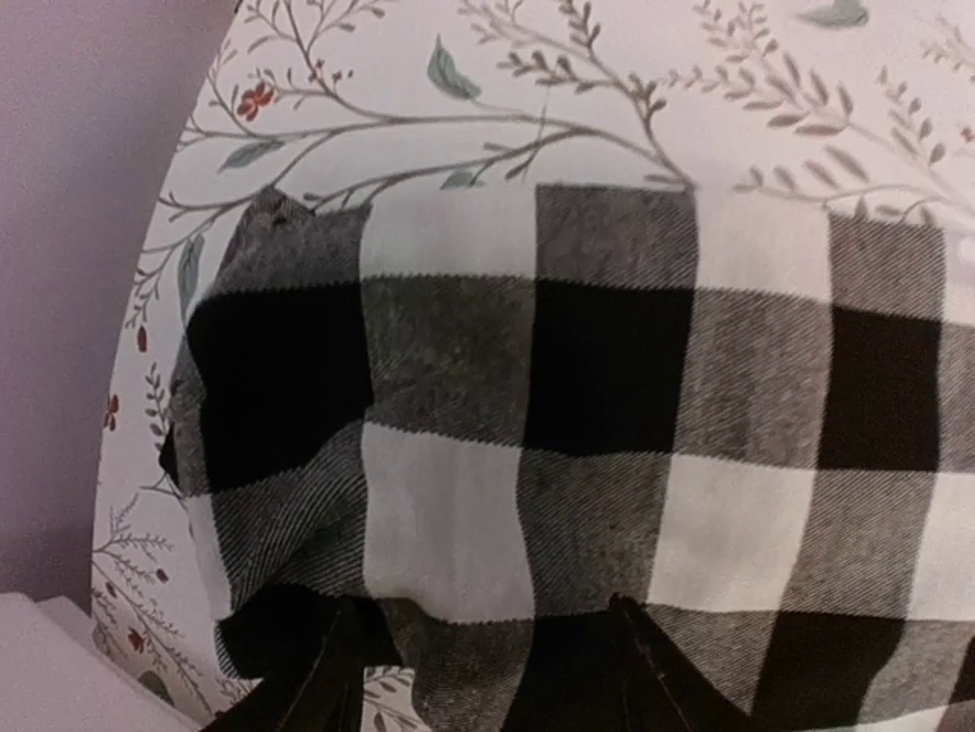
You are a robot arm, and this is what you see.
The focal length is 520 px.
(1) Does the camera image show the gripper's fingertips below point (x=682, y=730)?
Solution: No.
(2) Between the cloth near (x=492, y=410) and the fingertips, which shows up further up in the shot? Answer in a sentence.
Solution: In the shot, the cloth near (x=492, y=410) appears further up.
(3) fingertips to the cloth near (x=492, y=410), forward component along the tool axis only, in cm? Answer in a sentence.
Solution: The approach-axis offset between the TCP and the cloth near (x=492, y=410) is 3.5 centimetres.
